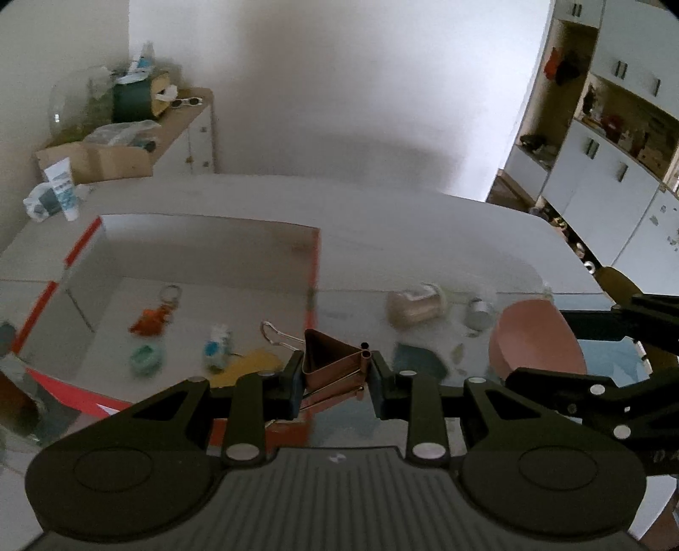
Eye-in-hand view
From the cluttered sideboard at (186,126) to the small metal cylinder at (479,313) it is 870 millimetres.
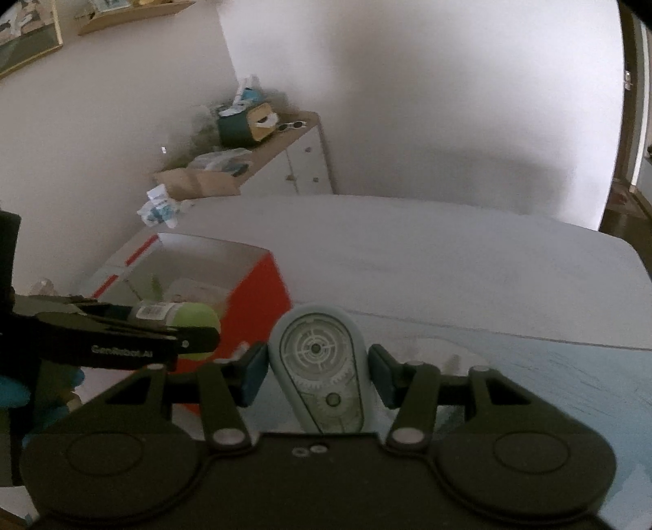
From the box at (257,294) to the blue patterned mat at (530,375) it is 344 millimetres.
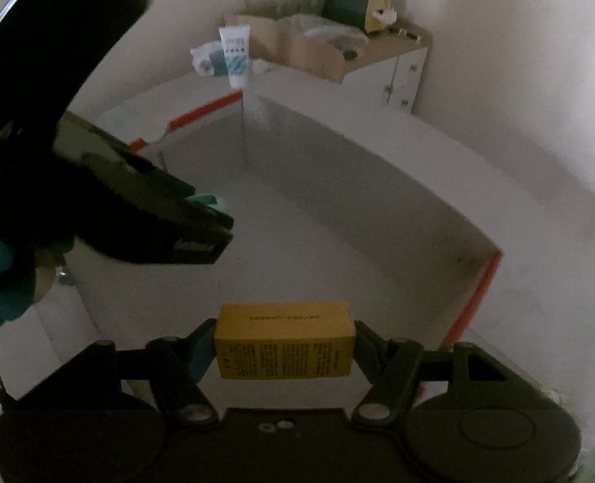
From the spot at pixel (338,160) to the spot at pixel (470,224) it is 119 millimetres.
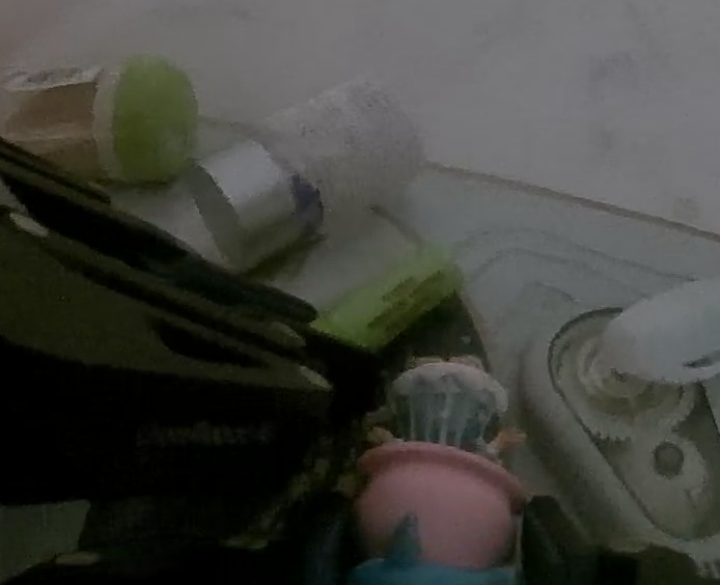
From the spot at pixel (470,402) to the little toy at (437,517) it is 33 millimetres.
